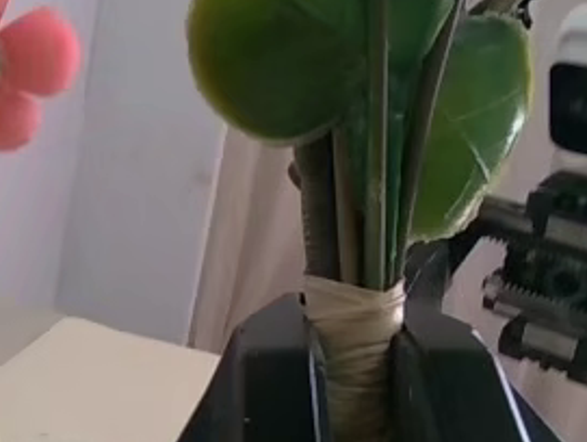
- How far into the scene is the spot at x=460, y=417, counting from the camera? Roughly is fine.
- About 7 centimetres
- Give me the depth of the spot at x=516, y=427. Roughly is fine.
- About 7 centimetres
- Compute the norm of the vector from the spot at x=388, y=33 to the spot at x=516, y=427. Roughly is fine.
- About 4 centimetres
